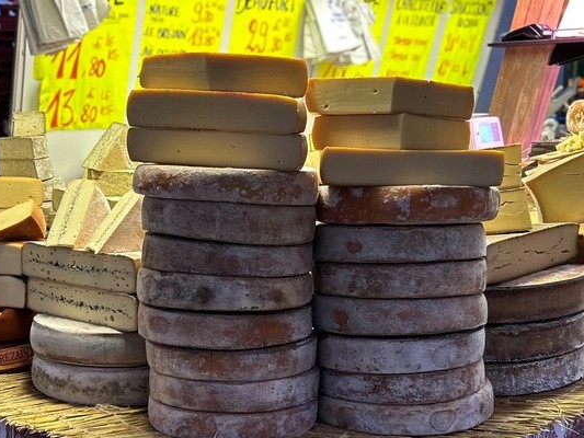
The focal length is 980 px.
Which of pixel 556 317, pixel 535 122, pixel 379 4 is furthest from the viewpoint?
pixel 379 4

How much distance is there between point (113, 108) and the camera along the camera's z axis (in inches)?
206

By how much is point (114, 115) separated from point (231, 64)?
10.9ft

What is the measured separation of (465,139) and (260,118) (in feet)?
1.69

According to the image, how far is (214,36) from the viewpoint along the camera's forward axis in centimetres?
583

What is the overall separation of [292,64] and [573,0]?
2.33 metres

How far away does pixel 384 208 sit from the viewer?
6.84 feet

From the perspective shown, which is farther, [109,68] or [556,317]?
[109,68]

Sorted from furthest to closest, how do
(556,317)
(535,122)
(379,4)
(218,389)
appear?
1. (379,4)
2. (535,122)
3. (556,317)
4. (218,389)

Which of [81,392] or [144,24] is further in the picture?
[144,24]

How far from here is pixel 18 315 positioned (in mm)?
2483

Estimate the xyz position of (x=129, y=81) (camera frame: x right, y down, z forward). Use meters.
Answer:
(-0.88, -0.74, 5.26)

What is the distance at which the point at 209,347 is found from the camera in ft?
6.55

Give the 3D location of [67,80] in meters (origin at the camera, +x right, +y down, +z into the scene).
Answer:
(-1.12, -0.69, 4.82)

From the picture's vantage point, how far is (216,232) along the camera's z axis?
200 centimetres

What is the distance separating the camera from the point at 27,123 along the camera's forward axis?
2.93 metres

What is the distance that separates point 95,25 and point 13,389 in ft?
7.87

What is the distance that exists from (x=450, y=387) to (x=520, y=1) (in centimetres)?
344

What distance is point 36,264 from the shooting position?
7.90 ft

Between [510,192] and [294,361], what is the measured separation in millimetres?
846

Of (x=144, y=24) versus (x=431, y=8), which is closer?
(x=144, y=24)

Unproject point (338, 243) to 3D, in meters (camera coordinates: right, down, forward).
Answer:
(0.10, 0.05, 2.12)

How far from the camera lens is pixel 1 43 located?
4.56 meters
